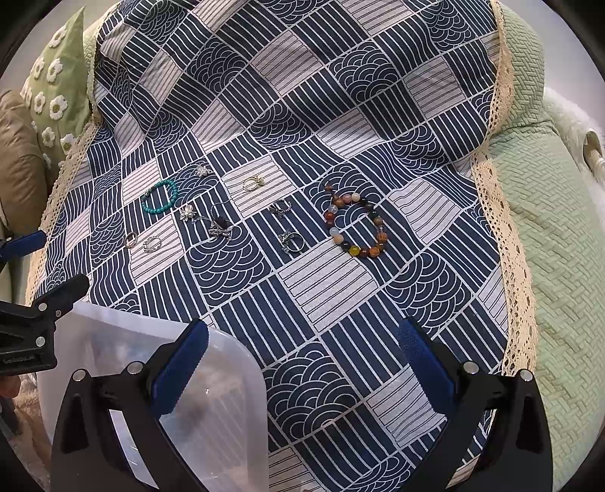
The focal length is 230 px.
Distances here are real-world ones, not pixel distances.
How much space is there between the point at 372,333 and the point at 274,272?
0.359 feet

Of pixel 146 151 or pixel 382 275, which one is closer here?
pixel 382 275

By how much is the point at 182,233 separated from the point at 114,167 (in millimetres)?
273

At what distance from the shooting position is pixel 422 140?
0.872 feet

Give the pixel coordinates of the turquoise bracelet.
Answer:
[160, 196]

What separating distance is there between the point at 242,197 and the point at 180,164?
0.441 feet

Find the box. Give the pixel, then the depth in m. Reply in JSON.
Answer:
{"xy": [212, 408], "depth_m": 0.166}

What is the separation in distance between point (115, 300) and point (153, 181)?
0.182m

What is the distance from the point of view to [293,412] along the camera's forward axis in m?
0.166

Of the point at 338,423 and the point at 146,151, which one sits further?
the point at 146,151

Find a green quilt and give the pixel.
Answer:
[559,235]

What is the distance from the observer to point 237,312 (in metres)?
0.207

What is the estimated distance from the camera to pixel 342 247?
0.233m

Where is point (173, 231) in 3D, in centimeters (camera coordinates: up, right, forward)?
(2.5, -15.2, 24.8)

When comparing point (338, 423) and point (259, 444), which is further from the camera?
point (338, 423)

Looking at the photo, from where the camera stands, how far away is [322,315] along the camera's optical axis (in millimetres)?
203

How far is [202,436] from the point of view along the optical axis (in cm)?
15.3

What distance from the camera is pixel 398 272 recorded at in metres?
0.215

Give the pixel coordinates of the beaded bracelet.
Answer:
(355,226)

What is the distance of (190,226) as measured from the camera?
25.1 cm

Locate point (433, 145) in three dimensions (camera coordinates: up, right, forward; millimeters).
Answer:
(146, 182, 258)
